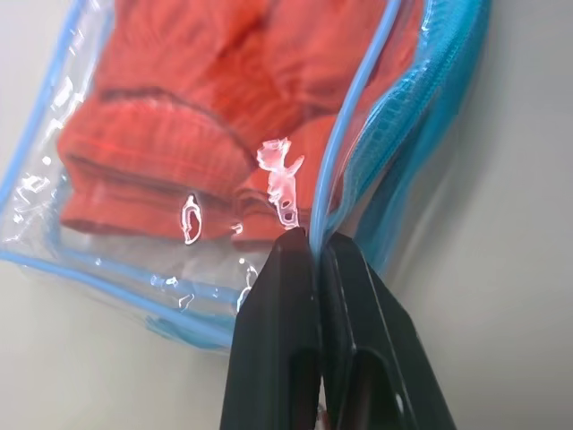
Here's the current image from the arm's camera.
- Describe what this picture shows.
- A dark gripper is at the blue edge of a clear bag with red-orange fabric inside, resting on a pale surface.
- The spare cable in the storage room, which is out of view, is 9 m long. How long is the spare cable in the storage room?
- The spare cable is 9 m long.
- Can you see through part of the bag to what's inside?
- Yes, part of the bag is clear and its contents show through.
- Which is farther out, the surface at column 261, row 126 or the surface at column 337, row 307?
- The surface at column 261, row 126 is farther.
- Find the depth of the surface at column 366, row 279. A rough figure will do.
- Close to 70mm.
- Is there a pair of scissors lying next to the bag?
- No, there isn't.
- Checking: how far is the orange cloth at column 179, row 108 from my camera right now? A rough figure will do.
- Maybe 144mm.
